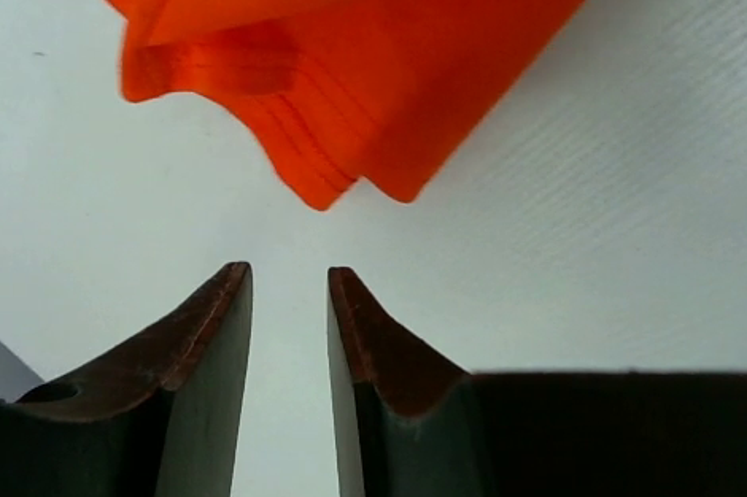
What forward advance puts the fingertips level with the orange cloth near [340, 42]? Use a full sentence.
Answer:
The along-axis distance from the fingertips to the orange cloth near [340, 42] works out to 7.7 centimeters.
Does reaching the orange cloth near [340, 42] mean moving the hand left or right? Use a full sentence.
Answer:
Horizontally, the orange cloth near [340, 42] is offset from the gripper to the right.
